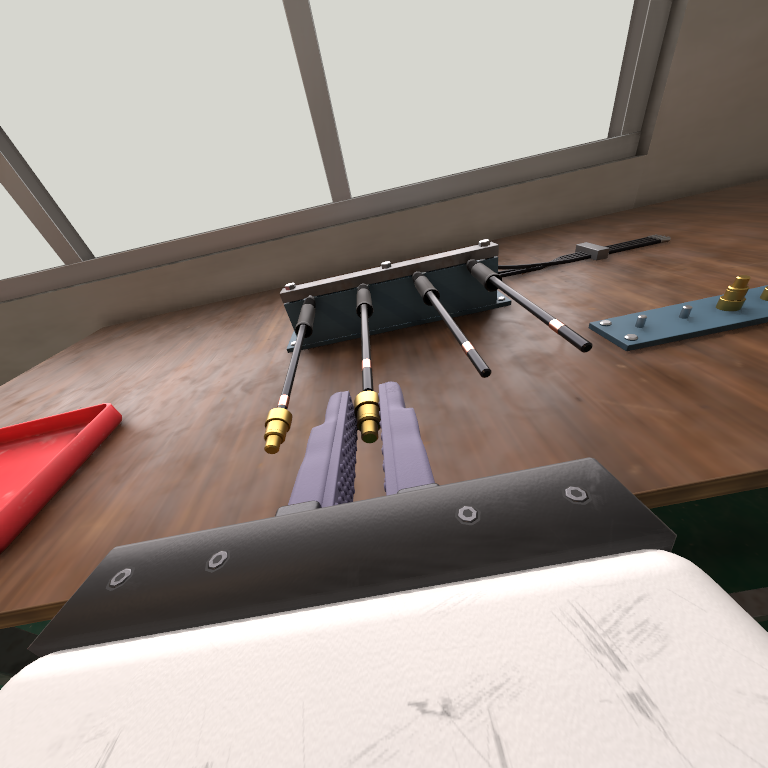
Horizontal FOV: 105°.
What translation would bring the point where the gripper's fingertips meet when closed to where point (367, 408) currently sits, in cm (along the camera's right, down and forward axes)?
(0.0, 0.2, -1.1)

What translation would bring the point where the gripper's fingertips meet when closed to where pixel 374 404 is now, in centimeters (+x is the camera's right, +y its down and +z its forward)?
(0.4, 0.0, -0.7)

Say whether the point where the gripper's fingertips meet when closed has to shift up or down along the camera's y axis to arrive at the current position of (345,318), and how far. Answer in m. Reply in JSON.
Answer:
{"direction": "up", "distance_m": 0.087}

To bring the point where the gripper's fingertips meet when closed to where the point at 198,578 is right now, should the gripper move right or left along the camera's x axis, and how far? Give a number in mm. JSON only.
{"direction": "left", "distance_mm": 27}

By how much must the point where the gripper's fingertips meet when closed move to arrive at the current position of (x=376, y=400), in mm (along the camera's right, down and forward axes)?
(5, -2, -6)

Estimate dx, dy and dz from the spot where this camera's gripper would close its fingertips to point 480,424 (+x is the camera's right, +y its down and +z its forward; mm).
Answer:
(77, 19, 53)

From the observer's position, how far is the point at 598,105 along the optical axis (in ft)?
1.89

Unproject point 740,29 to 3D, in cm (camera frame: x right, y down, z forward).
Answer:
(59.3, -59.0, 48.2)

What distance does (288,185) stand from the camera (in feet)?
1.99

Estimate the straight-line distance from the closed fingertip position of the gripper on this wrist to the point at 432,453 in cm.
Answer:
6.8

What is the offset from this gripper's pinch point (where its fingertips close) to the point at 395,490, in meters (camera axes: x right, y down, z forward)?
(0.012, 0.020, -0.070)

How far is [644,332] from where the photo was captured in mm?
246

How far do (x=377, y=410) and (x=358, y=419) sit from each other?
1.1 centimetres

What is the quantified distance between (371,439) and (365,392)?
0.088 ft

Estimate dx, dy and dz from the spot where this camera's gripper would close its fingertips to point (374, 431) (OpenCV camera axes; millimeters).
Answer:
(4, 11, -20)

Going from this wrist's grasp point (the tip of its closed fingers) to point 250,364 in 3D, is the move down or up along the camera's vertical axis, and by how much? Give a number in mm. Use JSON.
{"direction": "up", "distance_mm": 34}

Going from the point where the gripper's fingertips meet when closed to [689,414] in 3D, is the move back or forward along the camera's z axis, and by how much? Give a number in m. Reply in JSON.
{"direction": "forward", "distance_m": 0.027}

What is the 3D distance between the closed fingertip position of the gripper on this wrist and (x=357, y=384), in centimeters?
12.5

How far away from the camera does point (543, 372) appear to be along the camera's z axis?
0.782 ft
